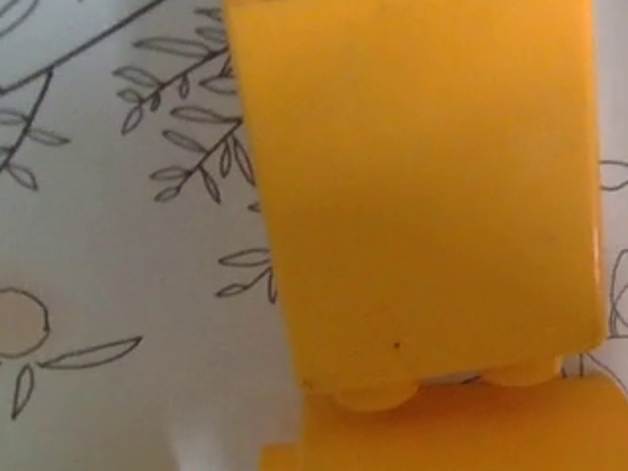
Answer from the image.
Work out how far the point at 280,236 is from the point at 335,426. Measure in inches. Answer: About 0.9 inches
Work out how far the point at 214,428 is from the point at 478,450. Measure in inches. Answer: About 1.3 inches
Work out how far the point at 68,418 is from the point at 426,163. Measure in inches. Answer: About 2.1 inches
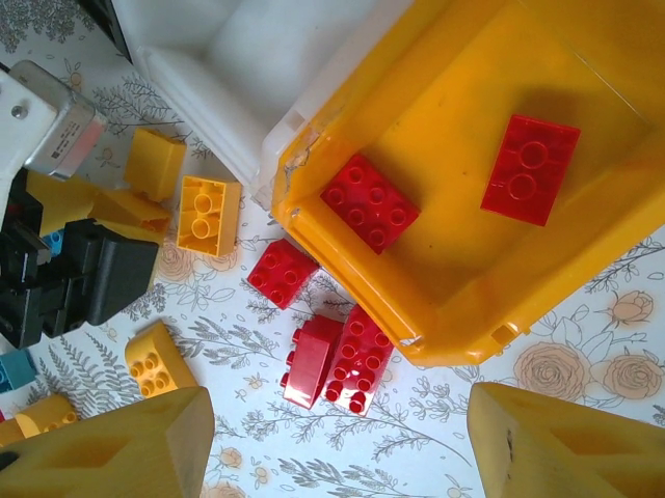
Work out how far the point at 393,101 is from the point at 533,28. Measure in inches. Answer: About 3.3 inches
Work out how far the point at 89,19 is from the point at 54,31. Measure in inches. Answer: About 1.3 inches
Work out how far the point at 246,99 is from the point at 18,293. Measure in inches. Answer: About 6.4 inches
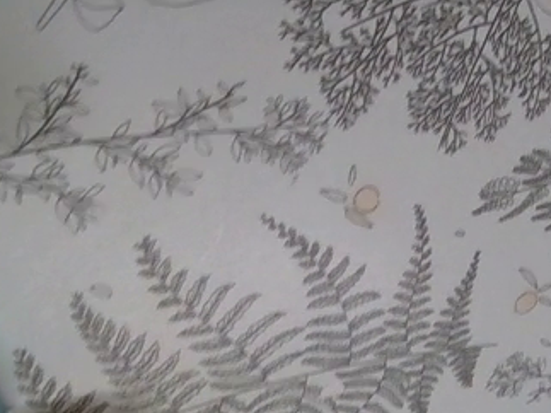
Work out how far the point at 191,69 is from the point at 408,284. Measure in inches. Answer: About 3.4 inches
Work out how far the point at 301,12 is from the point at 321,72. Measure in inches. Answer: About 0.6 inches
Work out how far the point at 521,292 is from the point at 495,210. Measure in inches. Answer: About 1.3 inches
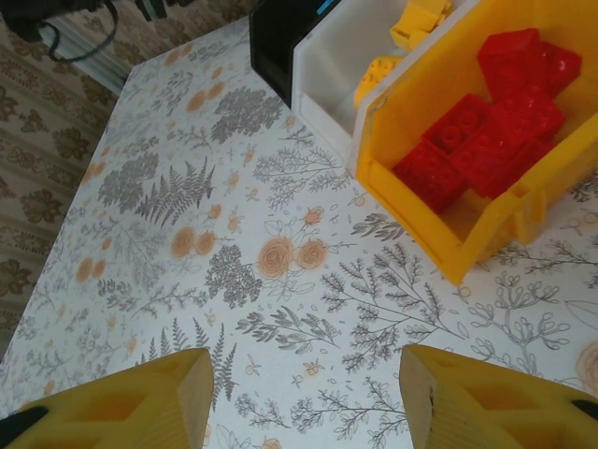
Work out how far the point at 362,408 is from the point at 20,22. Measure in inches. Answer: About 16.6 inches
Work out how far the point at 274,44 is from the point at 428,177. Measure in inches. Answer: About 10.8 inches
Work out how far the point at 533,80 is from the point at 518,184. Measure in inches. Answer: About 4.1 inches
